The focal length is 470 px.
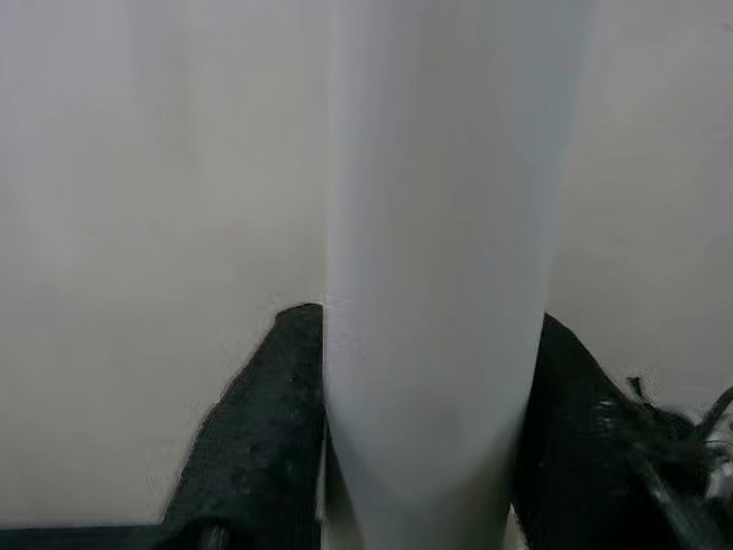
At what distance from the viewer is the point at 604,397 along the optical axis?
6.3cm

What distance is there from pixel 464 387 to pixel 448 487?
0.052ft

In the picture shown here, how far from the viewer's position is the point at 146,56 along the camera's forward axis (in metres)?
0.307

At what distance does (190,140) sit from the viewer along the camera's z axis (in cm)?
32.8

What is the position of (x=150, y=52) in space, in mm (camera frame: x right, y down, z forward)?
(-145, -146, 306)

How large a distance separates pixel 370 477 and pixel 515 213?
0.137ft

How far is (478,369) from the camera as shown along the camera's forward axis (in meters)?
0.062

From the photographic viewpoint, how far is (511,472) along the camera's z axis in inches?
2.80

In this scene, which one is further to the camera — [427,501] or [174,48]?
[174,48]

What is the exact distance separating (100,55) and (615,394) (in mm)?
361

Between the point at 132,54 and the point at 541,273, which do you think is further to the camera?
the point at 132,54

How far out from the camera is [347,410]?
0.066m

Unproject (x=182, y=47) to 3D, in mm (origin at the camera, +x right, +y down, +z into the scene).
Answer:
(-124, -149, 305)

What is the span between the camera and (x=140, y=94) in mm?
316

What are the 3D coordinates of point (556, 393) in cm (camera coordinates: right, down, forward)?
(2.6, 1.7, 6.6)

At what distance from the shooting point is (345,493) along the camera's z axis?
69 mm

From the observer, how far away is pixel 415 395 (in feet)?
0.202

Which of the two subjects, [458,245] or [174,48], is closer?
[458,245]
